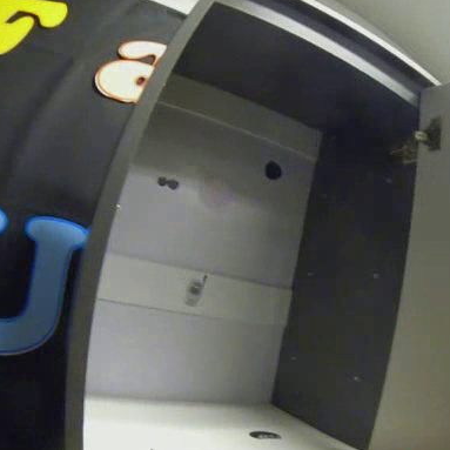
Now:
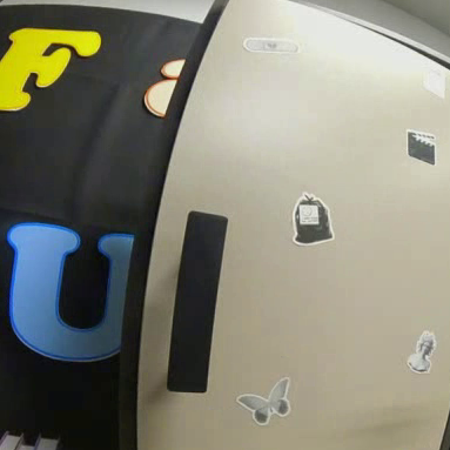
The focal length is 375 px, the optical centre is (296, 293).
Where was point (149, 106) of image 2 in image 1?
[99, 85]
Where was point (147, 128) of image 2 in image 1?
[94, 107]
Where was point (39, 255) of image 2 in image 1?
out of view
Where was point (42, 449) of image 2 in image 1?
out of view
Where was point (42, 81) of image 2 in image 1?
out of view
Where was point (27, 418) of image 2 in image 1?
out of view
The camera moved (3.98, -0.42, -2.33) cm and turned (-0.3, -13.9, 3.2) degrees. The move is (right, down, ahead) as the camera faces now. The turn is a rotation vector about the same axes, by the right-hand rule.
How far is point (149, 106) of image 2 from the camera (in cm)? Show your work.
Match in image 1: (99, 85)
Lens distortion: too large to triangulate
Depth ≈ 71.4 cm
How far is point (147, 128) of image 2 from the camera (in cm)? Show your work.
Match in image 1: (94, 107)
Lens distortion: too large to triangulate
Depth ≈ 71.3 cm
